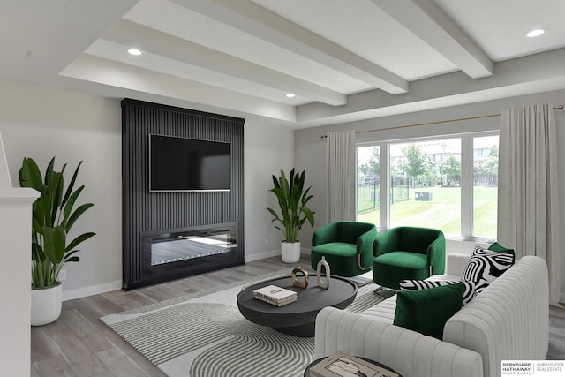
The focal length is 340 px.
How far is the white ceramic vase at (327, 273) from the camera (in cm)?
312.1
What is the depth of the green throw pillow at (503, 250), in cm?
259.8
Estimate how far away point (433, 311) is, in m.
1.560
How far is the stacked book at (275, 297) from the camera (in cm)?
277.9
